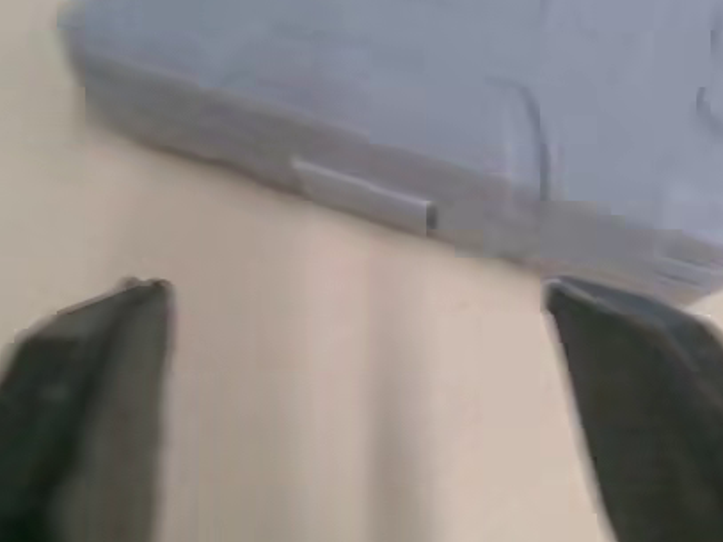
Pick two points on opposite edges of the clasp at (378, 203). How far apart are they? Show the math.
Physical size ~ 3.8 cm
Edge pixels: (296, 176), (430, 220)
Size in the image = sqrt((430 - 296)**2 + (220 - 176)**2) = 141 px
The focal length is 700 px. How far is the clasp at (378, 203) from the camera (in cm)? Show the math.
Distance from the camera = focal length * physical size / size in the image = 700 * 3.8 / 141 = 18.9 cm
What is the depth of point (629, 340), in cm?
7.5
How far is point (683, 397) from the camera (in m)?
0.065
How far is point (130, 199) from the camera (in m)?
0.207
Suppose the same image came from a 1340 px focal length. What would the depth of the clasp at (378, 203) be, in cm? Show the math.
Distance from the camera = focal length * physical size / size in the image = 1340 * 3.8 / 141 = 36.1 cm
